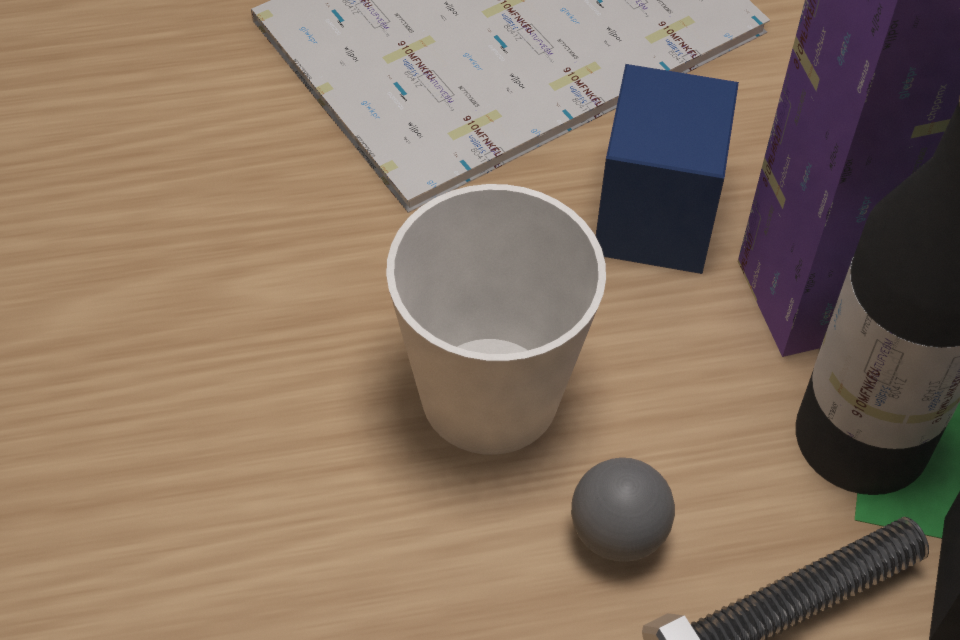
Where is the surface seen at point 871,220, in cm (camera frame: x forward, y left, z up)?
(59.1, -14.6, 3.7)

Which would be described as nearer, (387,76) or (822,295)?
(822,295)

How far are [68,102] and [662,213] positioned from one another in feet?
1.018

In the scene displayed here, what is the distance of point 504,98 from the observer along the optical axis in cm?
80.1

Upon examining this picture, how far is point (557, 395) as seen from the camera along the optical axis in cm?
66.9

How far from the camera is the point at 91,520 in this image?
67.2 cm

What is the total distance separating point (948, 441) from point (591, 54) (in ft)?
0.884

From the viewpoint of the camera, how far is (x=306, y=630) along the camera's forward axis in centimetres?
64.6

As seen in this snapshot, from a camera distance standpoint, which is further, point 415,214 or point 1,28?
point 1,28

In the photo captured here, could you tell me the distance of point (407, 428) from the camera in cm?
70.1

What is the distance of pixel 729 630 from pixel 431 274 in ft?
0.630

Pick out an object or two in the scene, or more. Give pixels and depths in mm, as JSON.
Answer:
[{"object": "cup", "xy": [494, 302], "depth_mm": 707}, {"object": "ball", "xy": [623, 509], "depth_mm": 635}]

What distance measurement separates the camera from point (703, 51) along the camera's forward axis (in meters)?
0.823

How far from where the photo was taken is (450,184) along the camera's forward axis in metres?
0.777

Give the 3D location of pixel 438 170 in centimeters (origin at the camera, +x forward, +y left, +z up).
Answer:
(77.3, 2.0, 7.3)

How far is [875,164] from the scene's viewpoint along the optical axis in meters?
0.620

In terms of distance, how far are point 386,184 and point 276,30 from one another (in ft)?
0.370

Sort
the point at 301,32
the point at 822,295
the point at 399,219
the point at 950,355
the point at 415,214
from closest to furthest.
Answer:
1. the point at 950,355
2. the point at 415,214
3. the point at 822,295
4. the point at 399,219
5. the point at 301,32
